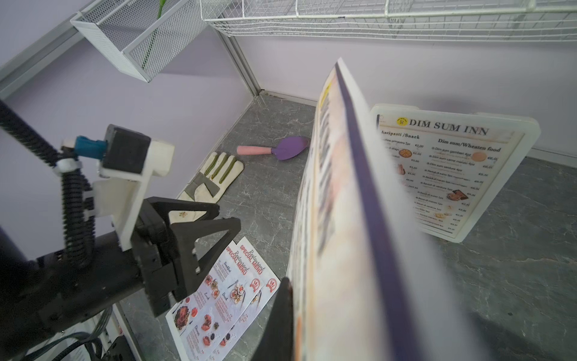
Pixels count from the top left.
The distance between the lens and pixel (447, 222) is 329 mm.
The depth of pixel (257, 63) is 667 mm.
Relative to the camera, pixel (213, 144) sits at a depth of 715 mm.
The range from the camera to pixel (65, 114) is 424 mm.
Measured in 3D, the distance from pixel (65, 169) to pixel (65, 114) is 450 mm.
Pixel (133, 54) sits 365 mm from the camera.
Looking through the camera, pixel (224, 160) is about 624 mm away.
